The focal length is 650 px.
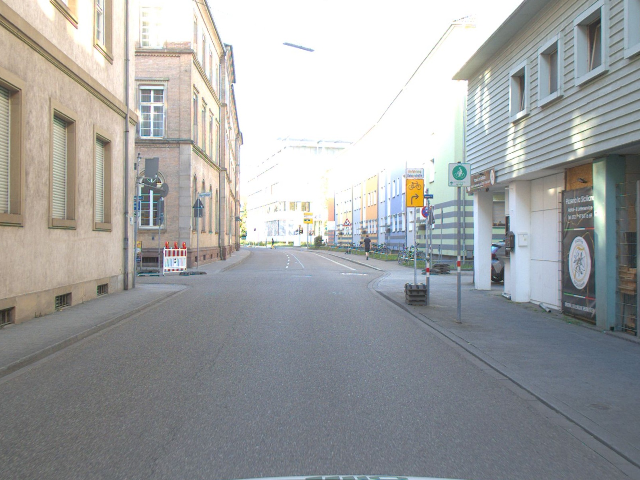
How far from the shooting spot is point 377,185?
63686 mm

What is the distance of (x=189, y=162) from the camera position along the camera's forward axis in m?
31.6

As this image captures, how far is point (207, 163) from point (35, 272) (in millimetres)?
26375

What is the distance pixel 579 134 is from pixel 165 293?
12580 millimetres

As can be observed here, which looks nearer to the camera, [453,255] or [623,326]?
[623,326]

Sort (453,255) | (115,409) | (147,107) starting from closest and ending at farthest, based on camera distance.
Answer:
(115,409)
(147,107)
(453,255)

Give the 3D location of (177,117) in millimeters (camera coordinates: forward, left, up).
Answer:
(31602, 7000, 5697)

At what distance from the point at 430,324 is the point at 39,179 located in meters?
7.76

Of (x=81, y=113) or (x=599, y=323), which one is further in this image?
(x=81, y=113)

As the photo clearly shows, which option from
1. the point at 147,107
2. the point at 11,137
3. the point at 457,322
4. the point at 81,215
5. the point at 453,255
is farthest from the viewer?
the point at 453,255

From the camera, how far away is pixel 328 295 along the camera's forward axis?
18073 mm

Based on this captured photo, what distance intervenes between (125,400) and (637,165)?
9471 millimetres

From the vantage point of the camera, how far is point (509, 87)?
53.6ft

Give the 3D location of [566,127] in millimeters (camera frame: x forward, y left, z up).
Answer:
(12833, -4907, 2132)

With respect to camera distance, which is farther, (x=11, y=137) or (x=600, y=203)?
(x=600, y=203)

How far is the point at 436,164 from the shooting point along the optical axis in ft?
126

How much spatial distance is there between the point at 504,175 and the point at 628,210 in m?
5.43

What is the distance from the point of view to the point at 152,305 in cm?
1576

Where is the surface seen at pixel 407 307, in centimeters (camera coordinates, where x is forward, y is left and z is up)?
(1482, -200, -147)

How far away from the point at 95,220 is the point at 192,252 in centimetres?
1620

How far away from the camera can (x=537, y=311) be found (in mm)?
14723

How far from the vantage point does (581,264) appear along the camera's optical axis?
13.0 metres

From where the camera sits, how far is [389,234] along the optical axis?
57.6 meters
